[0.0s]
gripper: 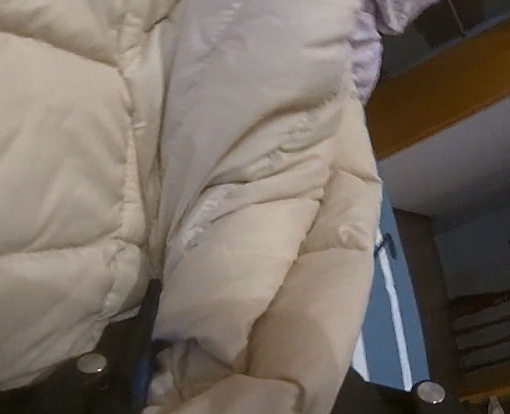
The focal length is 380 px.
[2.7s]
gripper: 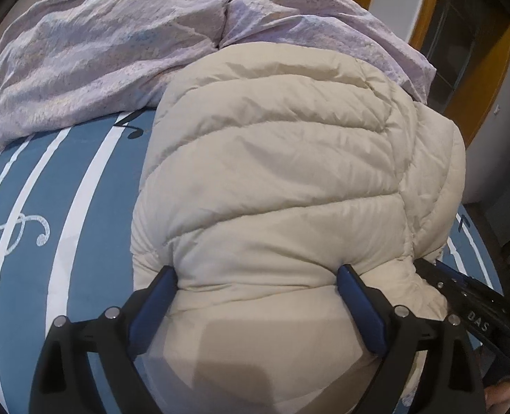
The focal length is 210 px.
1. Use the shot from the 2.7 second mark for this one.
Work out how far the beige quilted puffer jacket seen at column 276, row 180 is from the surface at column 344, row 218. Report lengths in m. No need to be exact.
That's roughly 0.04 m.
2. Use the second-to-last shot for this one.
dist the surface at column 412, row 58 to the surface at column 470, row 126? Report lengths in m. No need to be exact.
Roughly 0.39 m in a straight line.
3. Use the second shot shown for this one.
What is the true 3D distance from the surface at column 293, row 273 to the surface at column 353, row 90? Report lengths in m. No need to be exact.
Roughly 0.12 m.
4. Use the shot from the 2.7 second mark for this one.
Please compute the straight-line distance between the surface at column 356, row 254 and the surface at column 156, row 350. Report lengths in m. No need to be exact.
The distance is about 0.11 m.
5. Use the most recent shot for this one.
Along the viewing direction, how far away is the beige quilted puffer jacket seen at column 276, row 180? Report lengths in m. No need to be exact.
About 0.10 m.
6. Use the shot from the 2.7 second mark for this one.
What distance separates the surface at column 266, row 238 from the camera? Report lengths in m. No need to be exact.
Its depth is about 0.09 m.
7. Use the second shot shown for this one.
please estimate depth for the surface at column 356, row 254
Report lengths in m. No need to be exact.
I'd say 0.10 m.
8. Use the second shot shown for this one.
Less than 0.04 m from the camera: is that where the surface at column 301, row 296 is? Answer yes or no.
no
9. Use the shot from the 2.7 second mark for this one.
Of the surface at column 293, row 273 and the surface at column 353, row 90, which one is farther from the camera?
The surface at column 353, row 90 lies farther out.
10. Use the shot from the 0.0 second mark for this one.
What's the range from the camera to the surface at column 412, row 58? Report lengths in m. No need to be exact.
About 1.47 m from the camera.
